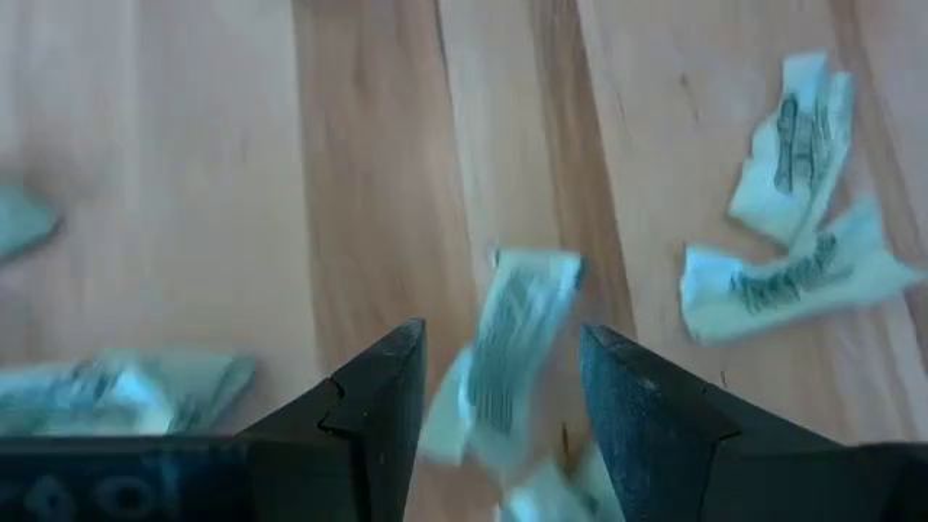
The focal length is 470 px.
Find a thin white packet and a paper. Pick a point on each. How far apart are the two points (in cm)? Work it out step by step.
Thin white packet: pixel (838, 273), depth ≈ 13.4 cm
Paper: pixel (163, 392), depth ≈ 10.4 cm
Offset across the image ≈ 17.8 cm
Depth offset = 13.4 − 10.4 = 3.0 cm
Distance = √(offset across the image² + depth offset²) = √(17.8² + 3.0²) = 18.1 cm
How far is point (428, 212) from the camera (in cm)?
13.2
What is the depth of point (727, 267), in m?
0.13
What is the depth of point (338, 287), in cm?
12.6
